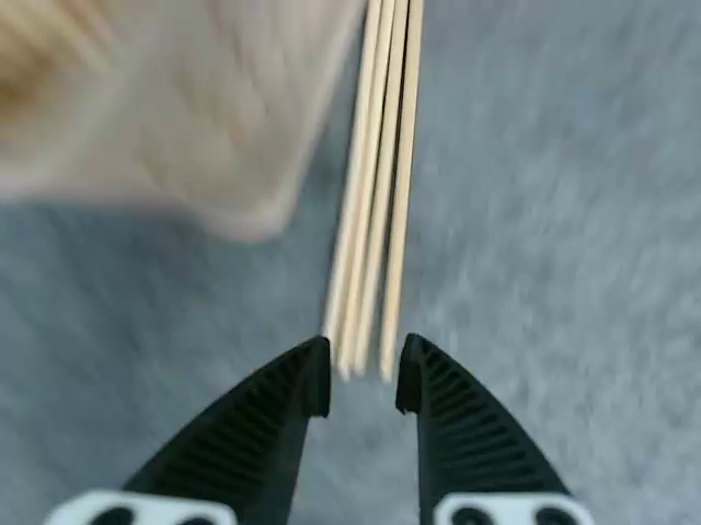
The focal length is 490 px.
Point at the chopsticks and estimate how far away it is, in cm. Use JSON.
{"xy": [372, 197], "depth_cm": 21.8}
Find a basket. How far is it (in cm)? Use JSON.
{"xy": [165, 109], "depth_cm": 21.7}
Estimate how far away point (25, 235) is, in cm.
21.4
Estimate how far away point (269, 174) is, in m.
0.216
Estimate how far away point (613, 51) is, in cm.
22.2
